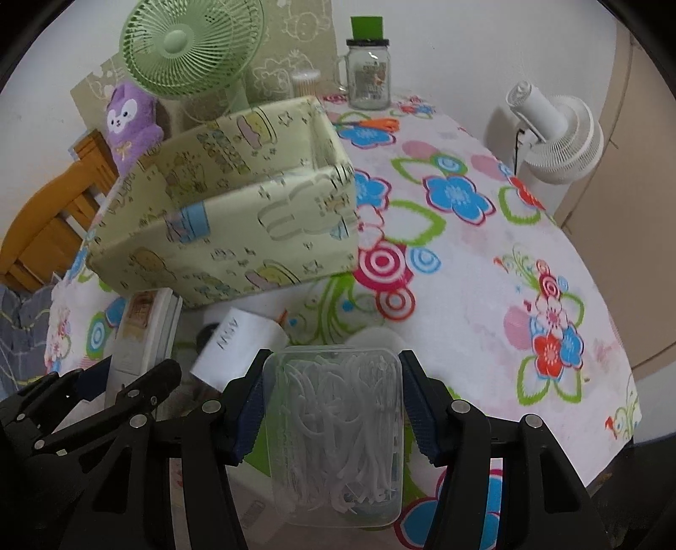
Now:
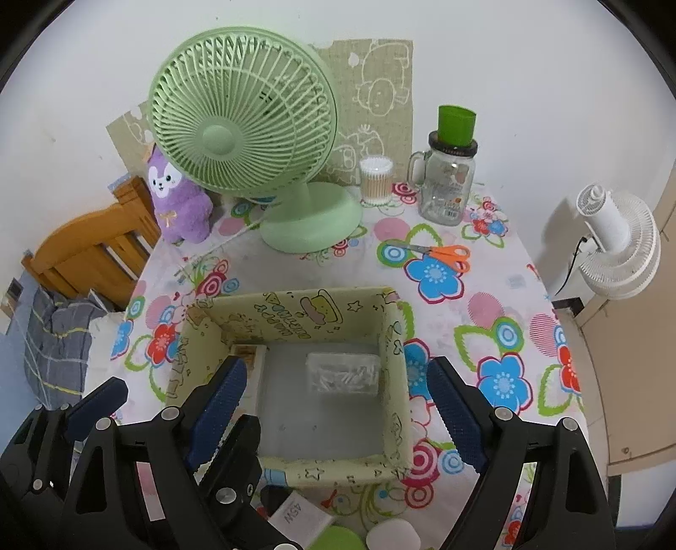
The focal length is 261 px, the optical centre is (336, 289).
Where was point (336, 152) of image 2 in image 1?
[271, 75]
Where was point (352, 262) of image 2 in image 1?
hidden
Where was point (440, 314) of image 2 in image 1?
[375, 152]
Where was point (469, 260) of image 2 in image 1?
[398, 125]
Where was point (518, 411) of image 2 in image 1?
[483, 216]
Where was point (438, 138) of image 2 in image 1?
[354, 38]
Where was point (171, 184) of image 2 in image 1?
[128, 118]
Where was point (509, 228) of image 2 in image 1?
[436, 110]
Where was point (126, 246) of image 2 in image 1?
[85, 206]
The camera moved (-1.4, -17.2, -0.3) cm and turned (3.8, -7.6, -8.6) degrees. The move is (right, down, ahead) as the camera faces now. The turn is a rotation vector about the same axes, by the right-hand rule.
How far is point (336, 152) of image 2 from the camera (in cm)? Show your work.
Match in image 1: (271, 75)
Lens distortion: too large to triangulate
Estimated depth: about 43.0 cm
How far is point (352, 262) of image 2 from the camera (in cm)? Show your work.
Match in image 1: hidden, so can't triangulate
Estimated depth: about 36.5 cm
